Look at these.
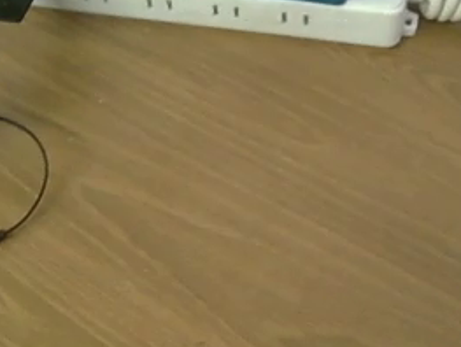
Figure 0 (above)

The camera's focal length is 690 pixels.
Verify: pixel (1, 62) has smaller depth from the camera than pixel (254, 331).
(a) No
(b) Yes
a
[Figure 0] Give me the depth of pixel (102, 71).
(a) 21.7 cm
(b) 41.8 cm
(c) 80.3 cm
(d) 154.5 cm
b
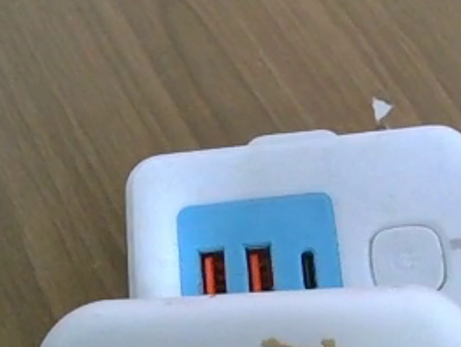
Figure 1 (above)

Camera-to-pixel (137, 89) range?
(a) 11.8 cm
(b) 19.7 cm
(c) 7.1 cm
b
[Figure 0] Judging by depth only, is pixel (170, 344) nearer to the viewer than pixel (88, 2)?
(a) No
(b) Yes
b
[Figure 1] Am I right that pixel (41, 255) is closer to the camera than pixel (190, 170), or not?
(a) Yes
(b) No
b
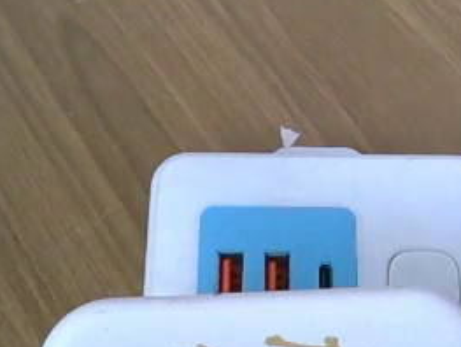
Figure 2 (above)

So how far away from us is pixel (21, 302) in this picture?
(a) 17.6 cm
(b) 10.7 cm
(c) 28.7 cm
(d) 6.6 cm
a
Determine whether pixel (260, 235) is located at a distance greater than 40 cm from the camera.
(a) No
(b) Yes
a
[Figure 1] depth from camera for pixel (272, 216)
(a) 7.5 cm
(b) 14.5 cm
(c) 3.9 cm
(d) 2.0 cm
b
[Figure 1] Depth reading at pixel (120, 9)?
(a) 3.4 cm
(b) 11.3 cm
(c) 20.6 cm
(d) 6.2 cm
c
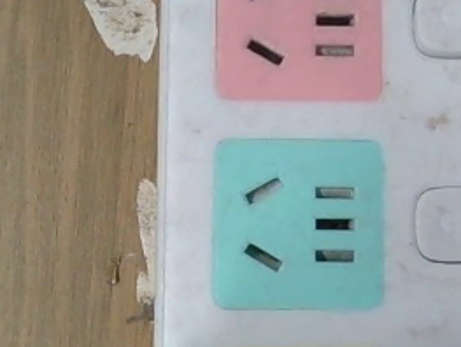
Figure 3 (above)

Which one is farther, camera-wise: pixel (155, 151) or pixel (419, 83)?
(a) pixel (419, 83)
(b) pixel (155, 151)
b
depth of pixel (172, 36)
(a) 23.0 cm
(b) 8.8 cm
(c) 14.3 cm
c
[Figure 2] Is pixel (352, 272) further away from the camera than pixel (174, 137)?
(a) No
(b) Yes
a
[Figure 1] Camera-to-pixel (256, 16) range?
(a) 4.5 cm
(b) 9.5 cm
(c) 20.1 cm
c
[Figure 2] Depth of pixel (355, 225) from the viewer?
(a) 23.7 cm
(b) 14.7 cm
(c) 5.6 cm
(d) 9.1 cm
b
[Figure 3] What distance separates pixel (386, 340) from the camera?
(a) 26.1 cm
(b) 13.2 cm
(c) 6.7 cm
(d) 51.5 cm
b
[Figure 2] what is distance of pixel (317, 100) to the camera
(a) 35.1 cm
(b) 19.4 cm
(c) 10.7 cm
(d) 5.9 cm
b
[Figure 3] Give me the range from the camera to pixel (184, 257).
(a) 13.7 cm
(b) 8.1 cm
a
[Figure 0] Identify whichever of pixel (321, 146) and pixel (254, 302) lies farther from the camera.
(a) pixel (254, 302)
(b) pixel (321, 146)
b
